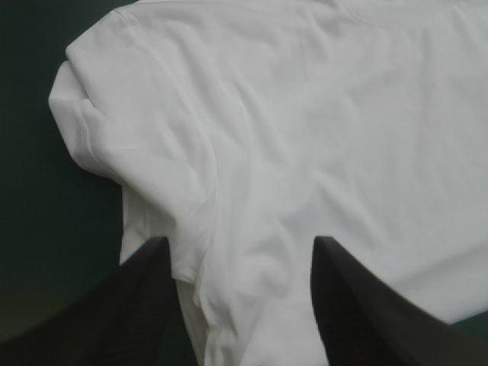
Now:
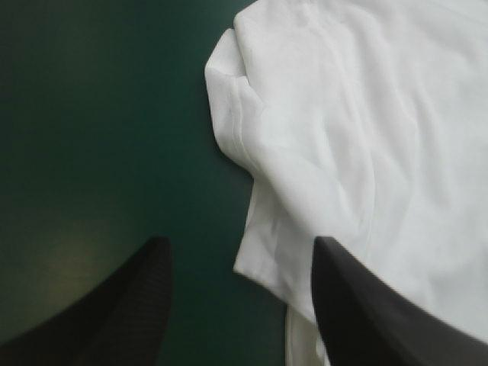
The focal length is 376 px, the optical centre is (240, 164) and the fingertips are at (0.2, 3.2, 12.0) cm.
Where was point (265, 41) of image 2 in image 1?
[98, 65]
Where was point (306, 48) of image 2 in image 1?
[136, 63]
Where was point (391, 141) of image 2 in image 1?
[224, 122]
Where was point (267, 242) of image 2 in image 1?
[142, 233]
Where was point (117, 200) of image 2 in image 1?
out of view
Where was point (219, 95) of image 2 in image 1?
[66, 119]
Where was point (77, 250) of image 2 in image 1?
out of view
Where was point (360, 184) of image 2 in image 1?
[203, 162]
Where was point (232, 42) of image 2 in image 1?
[69, 72]
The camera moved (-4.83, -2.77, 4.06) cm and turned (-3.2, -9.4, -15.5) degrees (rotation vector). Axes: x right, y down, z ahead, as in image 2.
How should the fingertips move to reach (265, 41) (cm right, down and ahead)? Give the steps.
In image 1: (98, 65)
Lens distortion: small
Corrected for the turn = (98, 65) rotated by (3.2, 9.4, 15.5) degrees = (195, 21)
Parallax in x = 195 − 265 = -70 px
Pixels from centre = 195 − 240 = -45 px
Depth = (focal length × move right − pixels from centre × move ahead) / parallax = (376 × (-4.83) − (-45) × 4.06) / (-70) = (-1816.08 − (-182.7)) / (-70) = -1633.38 / (-70) = 23.3 cm
Right of the camera = (x − centre x) × depth / focal length = (265 − 240) × 23.3 / 376 = 1.5 cm
Down from the camera = (y − centre y) × depth / focal length = (41 − 164) × 23.3 / 376 = -7.6 cm
From the fingertips = (right, down, depth) − fingertips = (1.5, -7.6, 23.3) − (0.2, 3.2, 12.0) = (1.3, -10.8, 11.3) cm
Is that point where the fingertips would close? no
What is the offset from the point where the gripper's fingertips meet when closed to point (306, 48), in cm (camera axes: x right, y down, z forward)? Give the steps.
In image 1: (136, 63)
Lens distortion: small
Corrected for the turn = (136, 63) rotated by (3.2, 9.4, 15.5) degrees = (231, 27)
Parallax in x = 231 − 306 = -75 px
Pixels from centre = 231 − 240 = -9 px
Depth = (focal length × move right − pixels from centre × move ahead) / parallax = (376 × (-4.83) − (-9) × 4.06) / (-75) = (-1816.08 − (-36.54)) / (-75) = -1779.54 / (-75) = 23.7 cm
Right of the camera = (x − centre x) × depth / focal length = (306 − 240) × 23.7 / 376 = 4.2 cm
Down from the camera = (y − centre y) × depth / focal length = (48 − 164) × 23.7 / 376 = -7.3 cm
From the fingertips = (right, down, depth) − fingertips = (4.2, -7.3, 23.7) − (0.2, 3.2, 12.0) = (4.0, -10.5, 11.7) cm
Is that point where the fingertips would close? no
